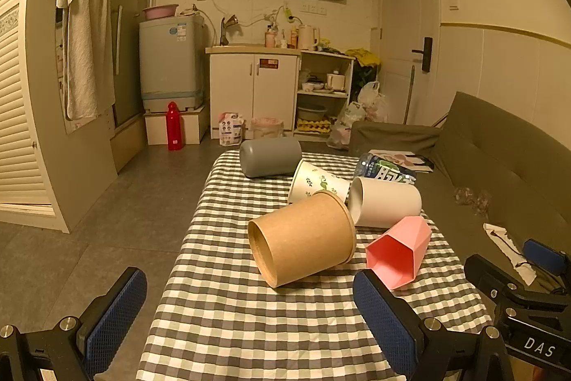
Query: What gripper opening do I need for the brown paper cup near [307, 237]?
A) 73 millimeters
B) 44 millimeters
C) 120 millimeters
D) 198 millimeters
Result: A
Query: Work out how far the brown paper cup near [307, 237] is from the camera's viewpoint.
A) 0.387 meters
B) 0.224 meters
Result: B
